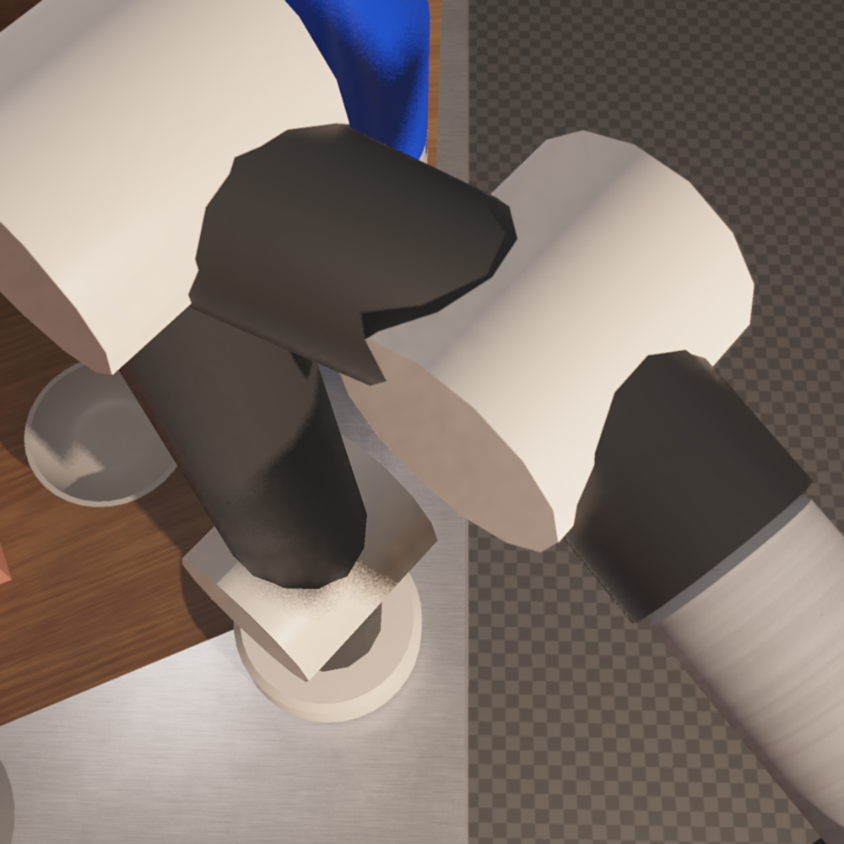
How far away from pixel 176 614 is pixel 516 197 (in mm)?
415

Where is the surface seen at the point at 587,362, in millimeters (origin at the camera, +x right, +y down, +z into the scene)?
(38, -14, 271)

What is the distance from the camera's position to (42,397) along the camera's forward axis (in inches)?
26.33

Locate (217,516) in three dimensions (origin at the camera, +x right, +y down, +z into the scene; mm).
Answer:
(-72, 33, 414)

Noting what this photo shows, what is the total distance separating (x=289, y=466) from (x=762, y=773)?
110.8cm

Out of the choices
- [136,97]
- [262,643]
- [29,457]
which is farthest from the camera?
[29,457]

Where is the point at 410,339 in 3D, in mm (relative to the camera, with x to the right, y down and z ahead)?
(-3, -19, 271)

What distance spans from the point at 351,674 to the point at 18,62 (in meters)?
0.404

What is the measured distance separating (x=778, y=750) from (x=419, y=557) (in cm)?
24.4

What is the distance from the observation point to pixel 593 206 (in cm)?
28.3

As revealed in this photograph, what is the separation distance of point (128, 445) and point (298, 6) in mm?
297

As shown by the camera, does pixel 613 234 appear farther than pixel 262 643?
No

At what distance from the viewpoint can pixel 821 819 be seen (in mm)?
274

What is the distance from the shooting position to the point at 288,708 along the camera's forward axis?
0.601m

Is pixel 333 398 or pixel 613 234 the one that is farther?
pixel 333 398

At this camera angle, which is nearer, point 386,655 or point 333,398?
point 386,655

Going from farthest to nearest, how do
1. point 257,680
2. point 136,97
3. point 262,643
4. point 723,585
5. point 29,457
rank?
point 29,457 > point 257,680 > point 262,643 > point 723,585 > point 136,97

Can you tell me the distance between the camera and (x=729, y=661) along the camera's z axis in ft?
0.897

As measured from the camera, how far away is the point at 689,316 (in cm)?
28.6

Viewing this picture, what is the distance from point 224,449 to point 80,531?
0.330 meters

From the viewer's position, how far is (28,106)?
0.245 metres

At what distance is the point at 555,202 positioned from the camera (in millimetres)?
286

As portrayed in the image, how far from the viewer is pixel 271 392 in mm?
345
